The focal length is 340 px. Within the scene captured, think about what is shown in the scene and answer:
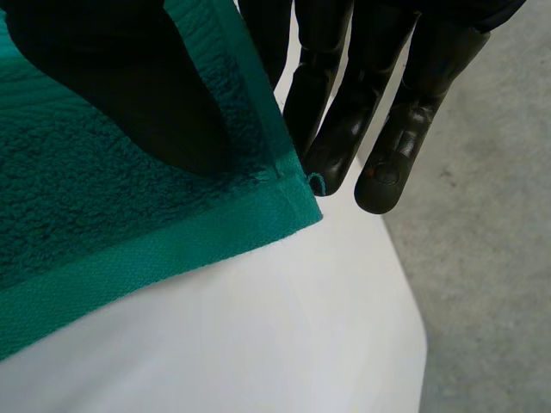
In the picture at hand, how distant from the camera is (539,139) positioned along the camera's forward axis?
411 millimetres

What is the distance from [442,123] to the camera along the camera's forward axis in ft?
1.50

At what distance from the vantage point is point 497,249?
1.523 feet

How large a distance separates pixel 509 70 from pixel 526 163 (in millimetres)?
117

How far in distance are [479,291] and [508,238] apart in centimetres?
9.0

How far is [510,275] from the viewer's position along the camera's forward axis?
1.524ft

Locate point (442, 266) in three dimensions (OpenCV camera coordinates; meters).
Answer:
(0.256, 0.094, 0.507)

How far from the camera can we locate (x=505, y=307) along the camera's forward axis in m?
0.48

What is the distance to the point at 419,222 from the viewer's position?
50.6 cm

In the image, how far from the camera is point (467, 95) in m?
0.44

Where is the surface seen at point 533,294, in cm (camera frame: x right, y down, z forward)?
(35.5, 12.4, 45.6)

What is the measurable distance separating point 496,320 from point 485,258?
0.10 metres

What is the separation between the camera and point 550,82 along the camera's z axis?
1.289 ft

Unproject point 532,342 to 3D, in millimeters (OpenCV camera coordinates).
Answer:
(365, 195, 472)

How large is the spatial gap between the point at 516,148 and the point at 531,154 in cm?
1.8

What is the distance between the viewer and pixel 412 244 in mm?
520

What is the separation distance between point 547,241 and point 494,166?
0.12m

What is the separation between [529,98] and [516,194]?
11.9 centimetres
